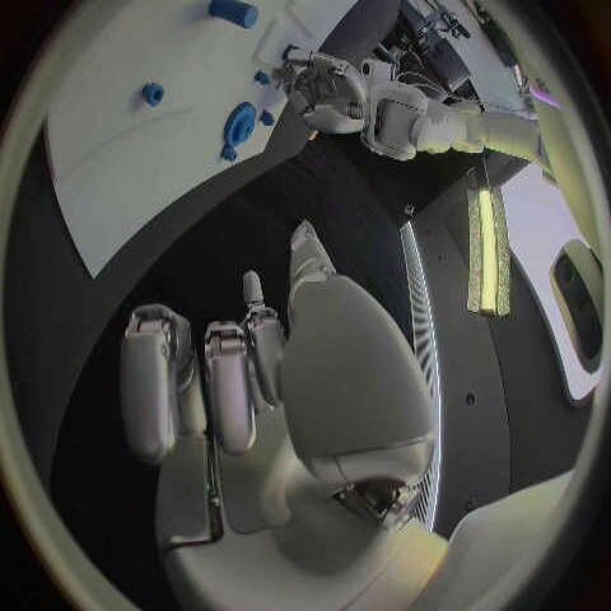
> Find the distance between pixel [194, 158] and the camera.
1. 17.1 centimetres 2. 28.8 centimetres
1
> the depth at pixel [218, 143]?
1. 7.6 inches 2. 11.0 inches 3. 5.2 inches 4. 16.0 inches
1
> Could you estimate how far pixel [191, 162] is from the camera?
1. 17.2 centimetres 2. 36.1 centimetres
1
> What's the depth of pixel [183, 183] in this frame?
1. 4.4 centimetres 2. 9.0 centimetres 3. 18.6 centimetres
3
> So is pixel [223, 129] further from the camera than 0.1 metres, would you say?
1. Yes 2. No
1
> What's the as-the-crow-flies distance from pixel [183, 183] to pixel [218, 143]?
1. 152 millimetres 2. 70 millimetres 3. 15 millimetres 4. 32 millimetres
2
